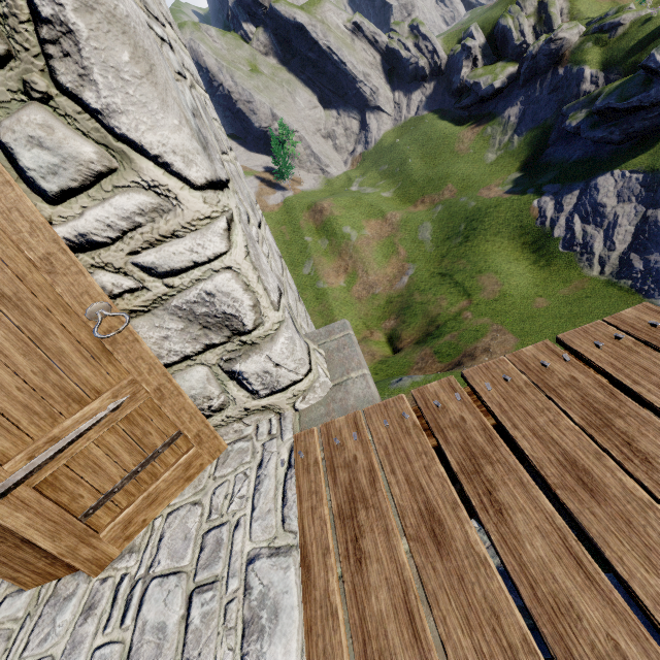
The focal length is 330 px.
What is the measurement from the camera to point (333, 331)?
2.73 m

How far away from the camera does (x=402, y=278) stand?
47.4 m

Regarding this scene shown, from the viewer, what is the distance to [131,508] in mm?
1669

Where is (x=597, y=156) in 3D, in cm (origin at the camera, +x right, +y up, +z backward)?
(3102, 2014, -3825)

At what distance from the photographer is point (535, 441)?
1.40m

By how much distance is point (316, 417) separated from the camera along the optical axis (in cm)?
200

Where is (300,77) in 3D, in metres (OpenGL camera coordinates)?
(-6.47, 55.54, -72.69)

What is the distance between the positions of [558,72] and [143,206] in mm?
68305

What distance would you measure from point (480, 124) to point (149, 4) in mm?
70849

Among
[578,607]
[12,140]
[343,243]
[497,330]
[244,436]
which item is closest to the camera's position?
[578,607]

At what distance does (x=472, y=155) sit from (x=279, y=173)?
34.3 meters

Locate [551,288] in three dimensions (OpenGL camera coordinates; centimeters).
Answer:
(2378, 449, -3547)

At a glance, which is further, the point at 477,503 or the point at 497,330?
the point at 497,330

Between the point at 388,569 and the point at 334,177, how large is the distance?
75.5 m

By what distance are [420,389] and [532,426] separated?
57 centimetres

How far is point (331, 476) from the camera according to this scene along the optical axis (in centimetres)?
160

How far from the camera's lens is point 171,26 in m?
3.19

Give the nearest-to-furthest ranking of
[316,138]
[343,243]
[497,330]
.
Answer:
[497,330]
[343,243]
[316,138]

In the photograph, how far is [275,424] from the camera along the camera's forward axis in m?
2.03

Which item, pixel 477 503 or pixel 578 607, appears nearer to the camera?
pixel 578 607

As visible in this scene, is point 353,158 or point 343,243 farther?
point 353,158

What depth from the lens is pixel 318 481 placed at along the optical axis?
161 centimetres

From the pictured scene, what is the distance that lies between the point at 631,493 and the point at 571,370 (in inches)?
24.3
